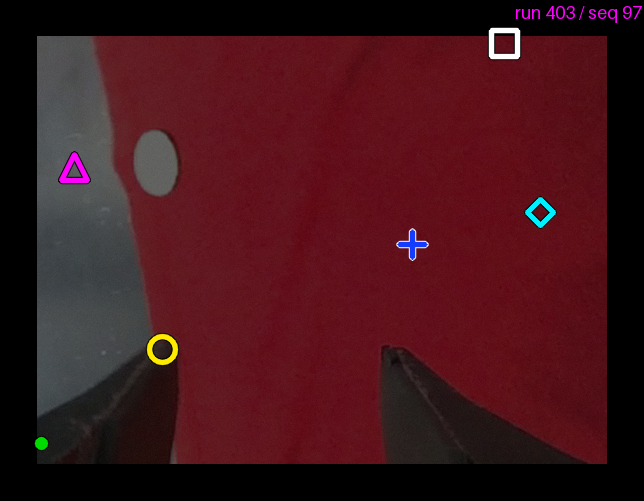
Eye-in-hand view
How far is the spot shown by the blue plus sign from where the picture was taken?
~12.5 inches

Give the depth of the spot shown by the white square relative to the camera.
~11.1 inches

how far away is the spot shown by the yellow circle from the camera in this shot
~5.1 inches

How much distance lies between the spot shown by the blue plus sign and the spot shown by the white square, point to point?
~3.8 inches

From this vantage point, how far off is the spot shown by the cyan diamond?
~10.9 inches

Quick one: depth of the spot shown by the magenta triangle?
~20.3 inches

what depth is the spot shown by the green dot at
~3.3 inches

